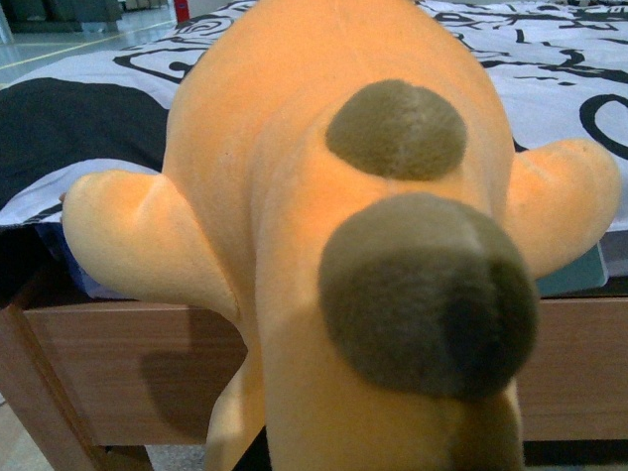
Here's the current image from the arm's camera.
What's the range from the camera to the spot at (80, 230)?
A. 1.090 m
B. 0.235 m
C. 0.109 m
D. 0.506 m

C

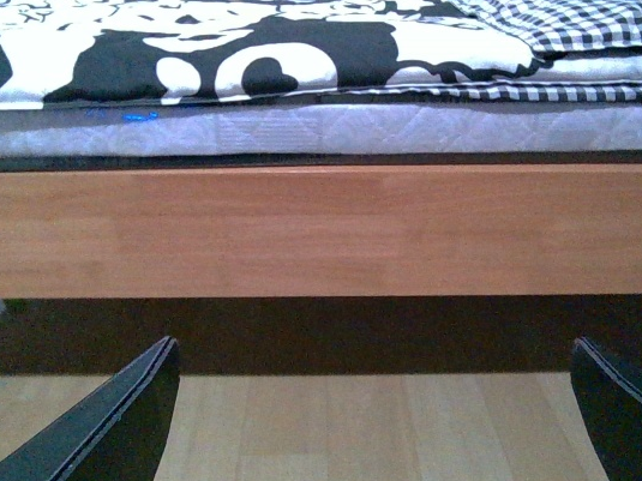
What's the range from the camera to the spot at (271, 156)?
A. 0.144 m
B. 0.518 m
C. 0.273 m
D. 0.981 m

B

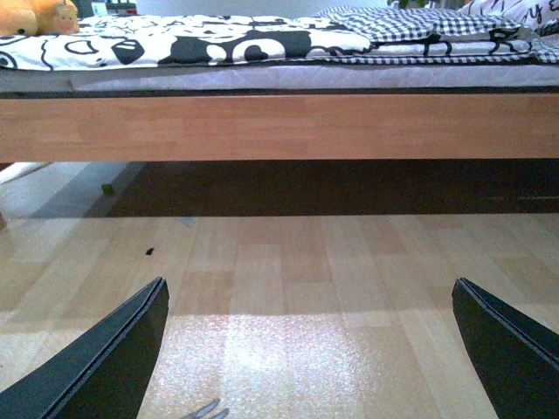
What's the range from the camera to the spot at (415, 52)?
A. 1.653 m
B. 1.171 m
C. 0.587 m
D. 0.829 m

D

